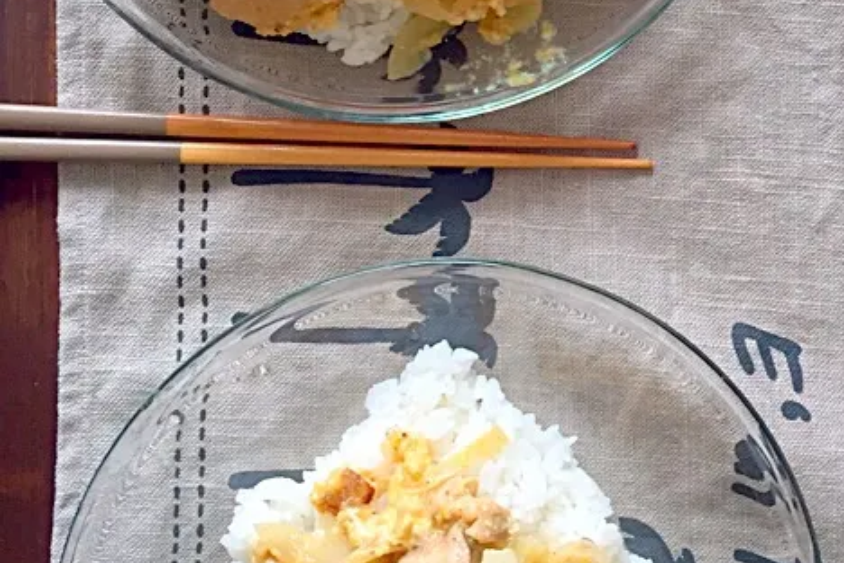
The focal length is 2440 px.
Query: camera to the beige linen placemat at (752, 203) distance pls
I need it in centimeters. Number only.
Result: 80.2
Query: Could you tell me how far apart the beige linen placemat at (752, 203) and the bowl rim at (392, 276) really are (centimeters)? Number only.
Result: 12.2
